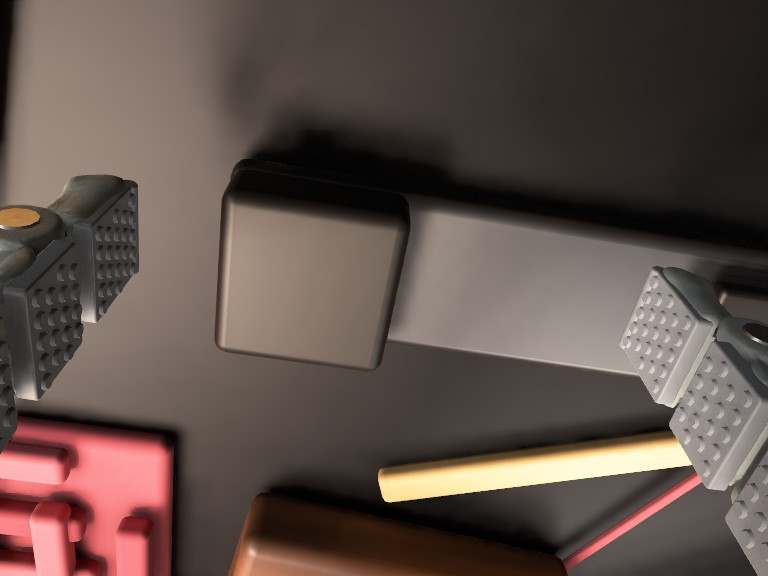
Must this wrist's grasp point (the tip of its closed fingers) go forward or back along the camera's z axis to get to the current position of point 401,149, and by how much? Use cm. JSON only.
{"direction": "forward", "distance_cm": 2.9}

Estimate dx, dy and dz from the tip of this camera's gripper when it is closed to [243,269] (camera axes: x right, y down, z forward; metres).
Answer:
(-0.039, 0.000, 0.016)

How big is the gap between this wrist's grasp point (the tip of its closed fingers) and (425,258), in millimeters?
34

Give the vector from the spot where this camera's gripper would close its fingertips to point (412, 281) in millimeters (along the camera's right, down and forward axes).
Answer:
(6, 3, 37)

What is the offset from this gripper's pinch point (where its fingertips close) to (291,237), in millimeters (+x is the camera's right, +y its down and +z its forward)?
(-26, -8, 12)

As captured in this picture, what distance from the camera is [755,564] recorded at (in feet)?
0.34

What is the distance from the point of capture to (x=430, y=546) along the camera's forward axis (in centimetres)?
24.4

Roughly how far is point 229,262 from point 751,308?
143 millimetres

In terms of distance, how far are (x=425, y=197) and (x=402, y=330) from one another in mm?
43

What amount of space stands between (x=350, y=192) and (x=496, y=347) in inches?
2.68

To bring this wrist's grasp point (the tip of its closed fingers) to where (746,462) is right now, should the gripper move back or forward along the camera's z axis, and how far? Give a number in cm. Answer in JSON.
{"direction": "back", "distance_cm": 3.2}

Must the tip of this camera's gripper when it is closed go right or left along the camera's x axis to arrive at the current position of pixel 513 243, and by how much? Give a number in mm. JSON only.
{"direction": "right", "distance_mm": 34}

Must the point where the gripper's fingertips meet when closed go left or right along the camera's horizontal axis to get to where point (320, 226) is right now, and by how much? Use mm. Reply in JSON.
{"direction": "left", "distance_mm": 18}

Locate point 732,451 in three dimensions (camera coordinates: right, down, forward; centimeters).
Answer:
(6.2, 2.9, 11.4)

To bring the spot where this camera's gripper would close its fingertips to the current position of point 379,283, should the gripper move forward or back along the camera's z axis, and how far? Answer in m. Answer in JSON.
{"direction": "forward", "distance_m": 0.019}

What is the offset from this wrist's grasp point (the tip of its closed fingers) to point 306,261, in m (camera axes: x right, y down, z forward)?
(-0.022, -0.002, 0.015)

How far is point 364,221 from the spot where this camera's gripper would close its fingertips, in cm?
1.7

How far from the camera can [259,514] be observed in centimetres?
23.3

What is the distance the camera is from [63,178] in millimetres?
183

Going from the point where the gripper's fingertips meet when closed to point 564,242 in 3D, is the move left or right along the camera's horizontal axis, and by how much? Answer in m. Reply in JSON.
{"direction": "right", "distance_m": 0.048}
